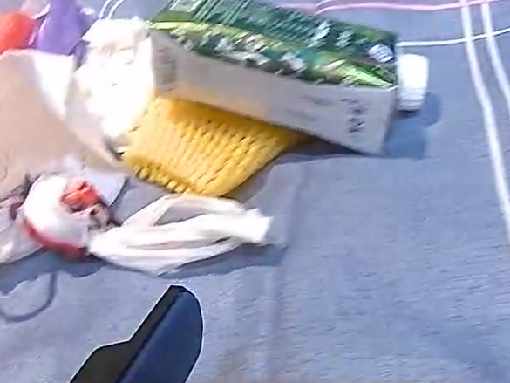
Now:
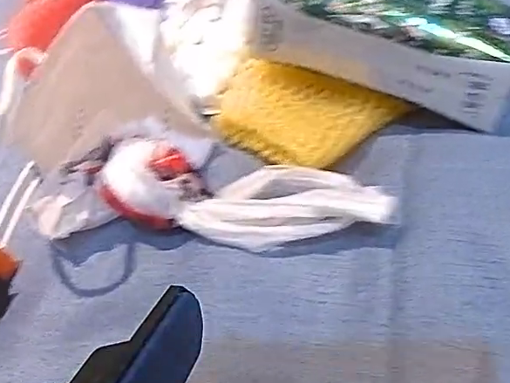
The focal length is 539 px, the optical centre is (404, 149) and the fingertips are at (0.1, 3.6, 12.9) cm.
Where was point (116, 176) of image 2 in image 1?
[33, 210]
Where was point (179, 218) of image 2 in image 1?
[90, 246]
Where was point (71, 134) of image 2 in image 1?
out of view
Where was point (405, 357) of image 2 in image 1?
[281, 366]
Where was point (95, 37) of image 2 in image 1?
[11, 84]
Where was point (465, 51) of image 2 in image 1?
[343, 79]
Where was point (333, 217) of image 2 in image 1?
[221, 240]
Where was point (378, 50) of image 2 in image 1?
[264, 83]
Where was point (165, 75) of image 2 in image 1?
[77, 117]
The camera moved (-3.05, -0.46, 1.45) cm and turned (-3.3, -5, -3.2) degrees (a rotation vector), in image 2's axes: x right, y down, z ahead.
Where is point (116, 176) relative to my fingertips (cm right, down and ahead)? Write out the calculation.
Match in image 1: (33, 210)
Lens distortion: too large to triangulate
Depth by eye ≈ 19.5 cm
Right of the camera ≈ -11.6 cm
Down from the camera ≈ 1.1 cm
From the fingertips = (right, down, depth) - fingertips = (-11.6, 1.1, 19.5) - (0.1, 3.6, 12.9) = (-11.7, -2.5, 6.6) cm
Is that point where the fingertips would close? no
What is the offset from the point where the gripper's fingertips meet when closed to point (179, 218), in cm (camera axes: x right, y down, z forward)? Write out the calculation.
Match in image 1: (90, 246)
Lens distortion: too large to triangulate
Depth by eye ≈ 20.3 cm
Right of the camera ≈ -9.1 cm
Down from the camera ≈ 2.8 cm
From the fingertips = (right, down, depth) - fingertips = (-9.1, 2.8, 20.3) - (0.1, 3.6, 12.9) = (-9.2, -0.8, 7.4) cm
Is that point where the fingertips would close? no
